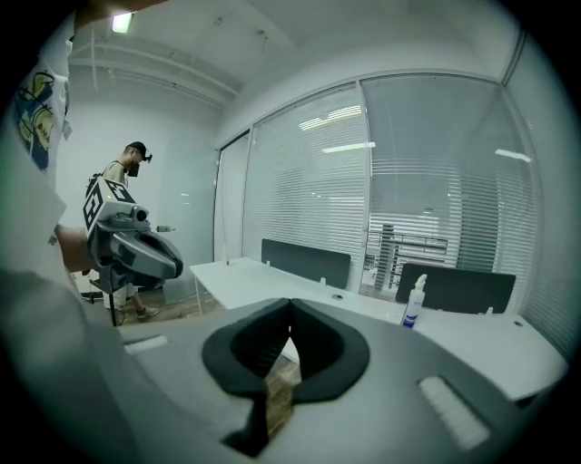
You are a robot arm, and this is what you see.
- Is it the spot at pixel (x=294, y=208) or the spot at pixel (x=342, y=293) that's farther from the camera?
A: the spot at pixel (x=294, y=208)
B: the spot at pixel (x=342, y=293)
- A: the spot at pixel (x=294, y=208)
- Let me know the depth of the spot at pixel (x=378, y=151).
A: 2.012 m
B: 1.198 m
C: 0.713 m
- C: 0.713 m
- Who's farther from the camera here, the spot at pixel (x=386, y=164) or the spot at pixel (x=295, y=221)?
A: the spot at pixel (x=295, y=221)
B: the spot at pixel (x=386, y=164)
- A: the spot at pixel (x=295, y=221)
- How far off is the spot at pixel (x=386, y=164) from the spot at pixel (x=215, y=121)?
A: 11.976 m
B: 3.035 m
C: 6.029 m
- B: 3.035 m
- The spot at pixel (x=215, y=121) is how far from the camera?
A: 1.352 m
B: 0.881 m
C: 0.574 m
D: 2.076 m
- D: 2.076 m
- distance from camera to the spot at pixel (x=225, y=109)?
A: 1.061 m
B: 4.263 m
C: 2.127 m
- C: 2.127 m
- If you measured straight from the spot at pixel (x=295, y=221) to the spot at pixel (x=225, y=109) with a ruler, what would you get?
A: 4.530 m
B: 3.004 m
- B: 3.004 m
